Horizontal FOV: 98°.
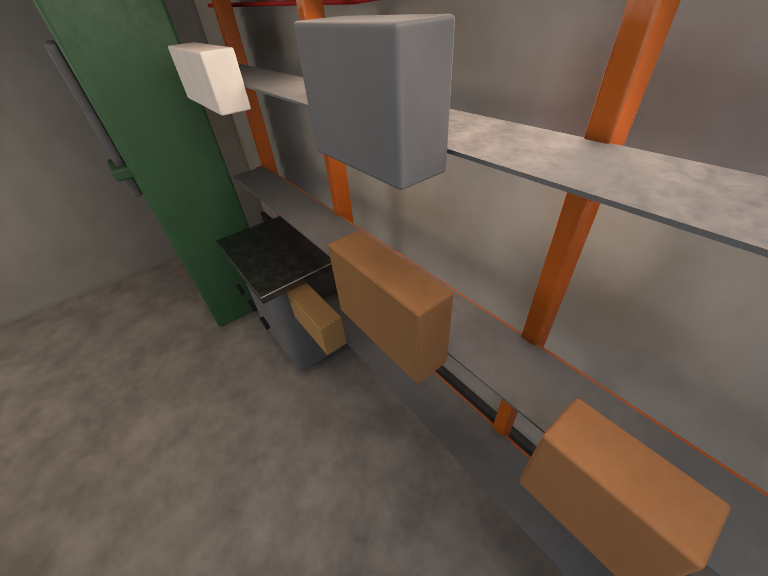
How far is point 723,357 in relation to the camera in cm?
106.0

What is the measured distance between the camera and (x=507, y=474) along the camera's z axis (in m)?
1.530

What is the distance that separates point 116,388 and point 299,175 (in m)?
2.390

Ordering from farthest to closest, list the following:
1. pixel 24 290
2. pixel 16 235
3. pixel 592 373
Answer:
pixel 24 290, pixel 16 235, pixel 592 373

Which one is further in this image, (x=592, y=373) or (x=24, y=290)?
(x=24, y=290)

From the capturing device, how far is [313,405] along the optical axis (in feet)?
8.441

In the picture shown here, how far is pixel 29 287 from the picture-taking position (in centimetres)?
346.2

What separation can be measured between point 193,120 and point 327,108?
2003 mm

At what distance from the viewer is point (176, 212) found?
8.236ft

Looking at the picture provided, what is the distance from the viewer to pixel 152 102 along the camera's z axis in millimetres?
2120

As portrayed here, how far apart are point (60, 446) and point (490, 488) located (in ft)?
9.866

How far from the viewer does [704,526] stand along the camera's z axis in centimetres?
60.4

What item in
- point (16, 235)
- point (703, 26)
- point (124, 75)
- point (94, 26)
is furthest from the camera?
point (16, 235)

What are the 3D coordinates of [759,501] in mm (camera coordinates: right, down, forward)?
(910, 517, 813)

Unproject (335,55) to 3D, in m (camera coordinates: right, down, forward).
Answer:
(-0.103, -0.493, 0.712)

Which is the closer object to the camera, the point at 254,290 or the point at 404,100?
the point at 404,100

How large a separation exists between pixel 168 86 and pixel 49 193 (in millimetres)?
2161

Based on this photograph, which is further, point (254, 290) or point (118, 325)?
point (118, 325)

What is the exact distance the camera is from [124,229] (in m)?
3.732

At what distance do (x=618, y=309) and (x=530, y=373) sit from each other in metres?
0.464

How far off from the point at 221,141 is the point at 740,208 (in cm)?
446.4

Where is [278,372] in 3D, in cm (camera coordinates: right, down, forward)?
(-88.7, 71.1, 282.2)

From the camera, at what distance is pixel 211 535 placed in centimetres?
198.0
